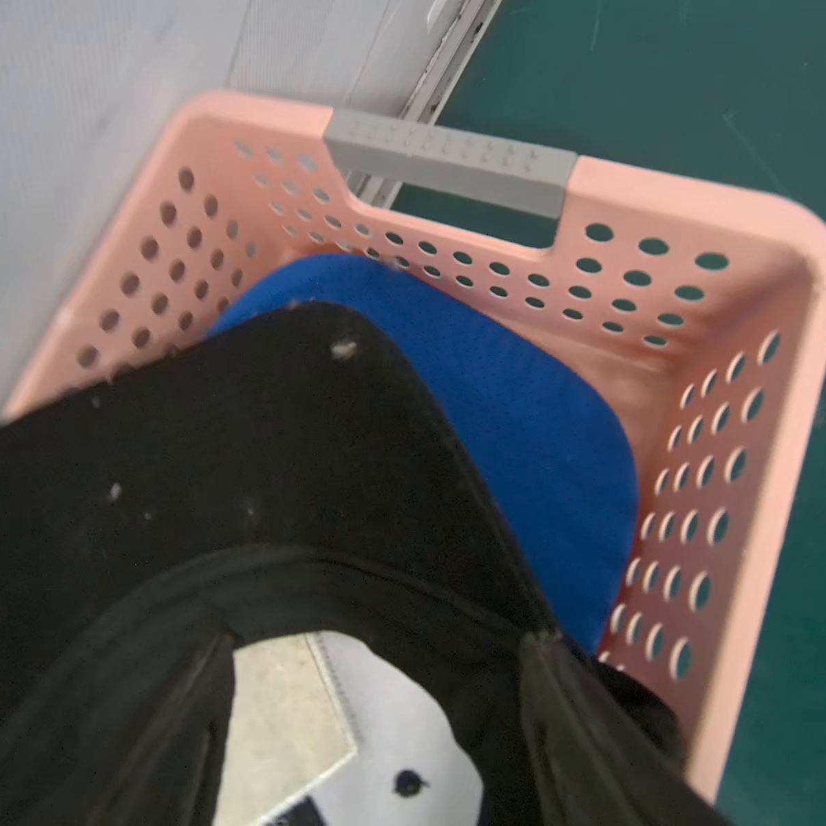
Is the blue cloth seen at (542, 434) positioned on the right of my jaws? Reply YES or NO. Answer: YES
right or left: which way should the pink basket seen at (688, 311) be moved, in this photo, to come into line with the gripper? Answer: left
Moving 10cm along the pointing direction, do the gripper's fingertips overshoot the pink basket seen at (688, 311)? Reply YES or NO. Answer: YES
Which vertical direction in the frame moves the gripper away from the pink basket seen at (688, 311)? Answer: down
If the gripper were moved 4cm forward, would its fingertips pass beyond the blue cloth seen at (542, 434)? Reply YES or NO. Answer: NO
